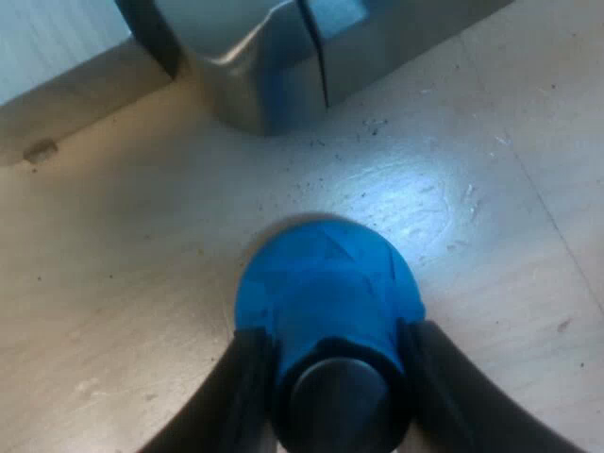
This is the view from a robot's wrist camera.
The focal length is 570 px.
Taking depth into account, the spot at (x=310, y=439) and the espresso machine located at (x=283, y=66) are 6.8 cm apart.
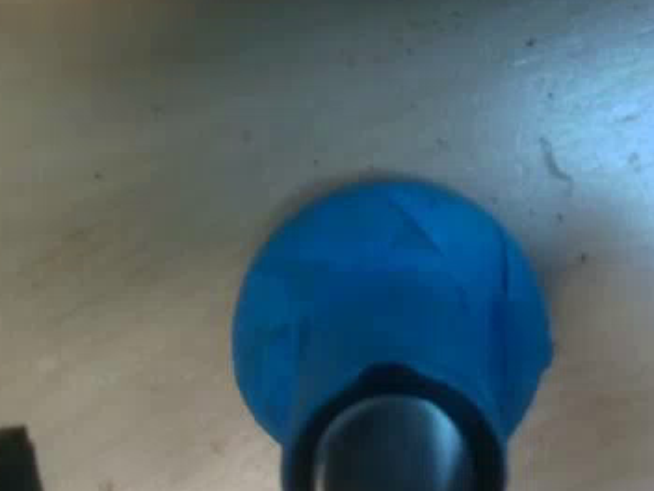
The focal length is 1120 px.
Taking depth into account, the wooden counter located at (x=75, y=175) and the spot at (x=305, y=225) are 4.0 cm apart.
